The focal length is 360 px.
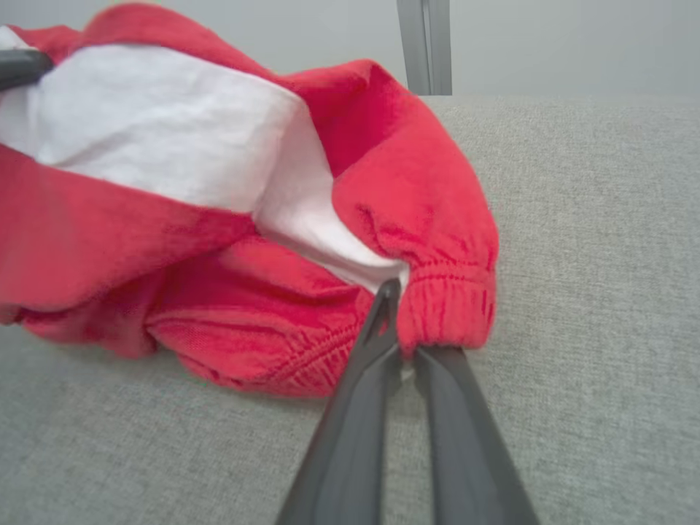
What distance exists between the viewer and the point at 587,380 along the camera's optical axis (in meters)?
0.12

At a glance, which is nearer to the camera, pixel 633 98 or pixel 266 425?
pixel 266 425

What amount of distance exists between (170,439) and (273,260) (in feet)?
0.28

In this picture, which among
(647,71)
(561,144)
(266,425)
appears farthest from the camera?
(647,71)

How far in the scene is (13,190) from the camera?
0.14 metres

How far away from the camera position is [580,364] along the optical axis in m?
0.12

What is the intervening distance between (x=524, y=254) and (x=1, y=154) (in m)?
0.21

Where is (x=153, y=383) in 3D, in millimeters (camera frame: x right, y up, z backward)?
(-82, -51, -161)

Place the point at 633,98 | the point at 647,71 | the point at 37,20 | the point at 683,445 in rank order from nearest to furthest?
the point at 683,445 → the point at 633,98 → the point at 647,71 → the point at 37,20

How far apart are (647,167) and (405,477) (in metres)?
0.20

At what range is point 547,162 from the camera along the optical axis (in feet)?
0.65

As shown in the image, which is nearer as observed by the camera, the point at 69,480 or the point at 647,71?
the point at 69,480

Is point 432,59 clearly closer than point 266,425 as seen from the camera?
No

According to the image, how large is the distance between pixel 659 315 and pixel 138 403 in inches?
8.30

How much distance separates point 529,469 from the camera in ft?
0.34

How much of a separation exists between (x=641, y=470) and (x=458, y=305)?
0.08 m

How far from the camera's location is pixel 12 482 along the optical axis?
0.15 meters

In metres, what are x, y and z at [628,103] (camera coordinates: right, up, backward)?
(0.204, 0.117, -0.236)

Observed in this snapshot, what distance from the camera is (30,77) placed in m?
0.14

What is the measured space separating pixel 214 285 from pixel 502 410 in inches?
4.20

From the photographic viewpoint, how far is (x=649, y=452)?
98 mm

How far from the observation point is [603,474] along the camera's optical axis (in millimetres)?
98

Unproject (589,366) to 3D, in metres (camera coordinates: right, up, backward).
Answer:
(0.085, -0.037, -0.118)
